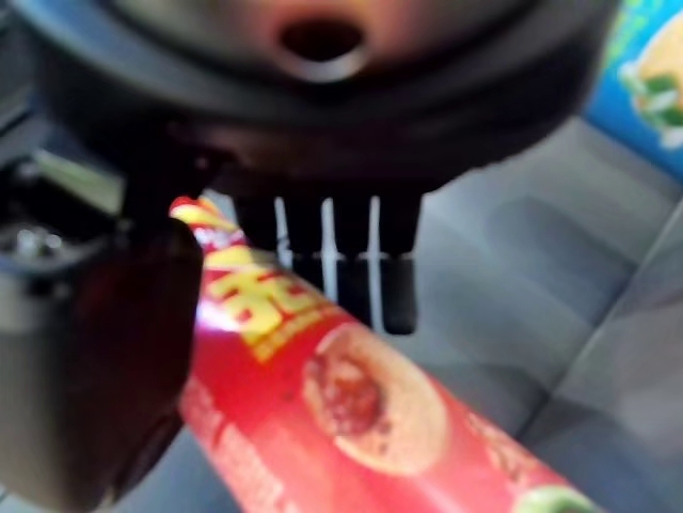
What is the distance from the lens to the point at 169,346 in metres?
0.069

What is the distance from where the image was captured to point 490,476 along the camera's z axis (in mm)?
71

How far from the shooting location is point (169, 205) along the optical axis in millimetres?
61

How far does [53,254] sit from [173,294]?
0.020 metres

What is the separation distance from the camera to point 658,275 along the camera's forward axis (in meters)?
0.196

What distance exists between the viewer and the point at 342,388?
0.263 feet

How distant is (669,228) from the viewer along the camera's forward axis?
23.0 centimetres

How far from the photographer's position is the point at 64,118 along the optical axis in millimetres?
50

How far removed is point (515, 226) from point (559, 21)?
0.723 feet

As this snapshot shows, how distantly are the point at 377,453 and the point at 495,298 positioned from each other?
175mm

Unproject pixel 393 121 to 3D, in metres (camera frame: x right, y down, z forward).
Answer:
(0.008, -0.022, 0.048)

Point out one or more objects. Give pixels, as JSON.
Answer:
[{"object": "red can", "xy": [319, 418]}]

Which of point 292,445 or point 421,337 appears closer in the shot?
point 292,445

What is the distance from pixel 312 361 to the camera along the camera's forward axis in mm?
83

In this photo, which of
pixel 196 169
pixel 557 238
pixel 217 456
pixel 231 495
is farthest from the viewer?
pixel 557 238

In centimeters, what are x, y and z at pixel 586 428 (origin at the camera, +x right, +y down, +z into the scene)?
(11.0, 7.1, 14.2)

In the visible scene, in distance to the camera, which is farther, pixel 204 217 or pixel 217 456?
pixel 204 217

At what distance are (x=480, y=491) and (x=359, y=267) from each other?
0.084 m
